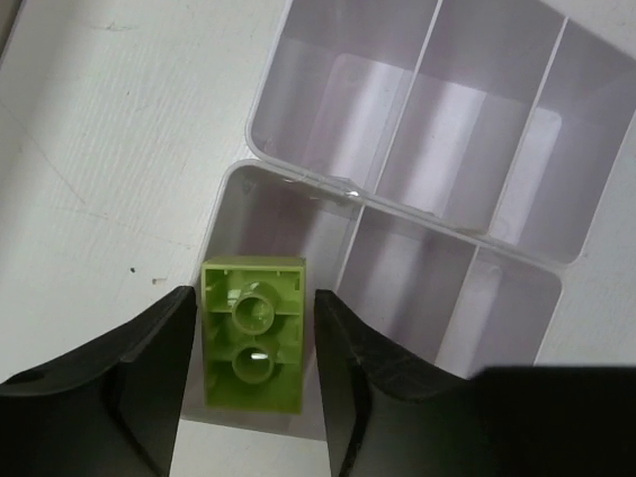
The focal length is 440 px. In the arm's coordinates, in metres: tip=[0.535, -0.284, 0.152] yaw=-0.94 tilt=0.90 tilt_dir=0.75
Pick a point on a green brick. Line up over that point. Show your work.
Green brick: pixel (252, 295)
Going straight down, the gripper lands at: (252, 299)
Gap right in the picture ~ 0.005 m
Gap up in the picture ~ 0.004 m
Picture right, in the arm's axes = (cos(yaw), sin(yaw)) = (cos(-0.94), sin(-0.94)) = (0.590, -0.808)
Picture up, in the arm's axes = (-sin(yaw), cos(yaw)) = (0.808, 0.590)
Move = gap right * picture right + gap up * picture up = 0.005 * (0.590, -0.808) + 0.004 * (0.808, 0.590) = (0.006, -0.002) m
Goal = tip + move = (0.535, -0.284) + (0.006, -0.002) = (0.541, -0.286) m
Length of the move = sqrt(0.006**2 + (-0.002)**2) = 0.006 m
Lined up before the move (within 0.02 m)? 0.006 < 0.02, so yes
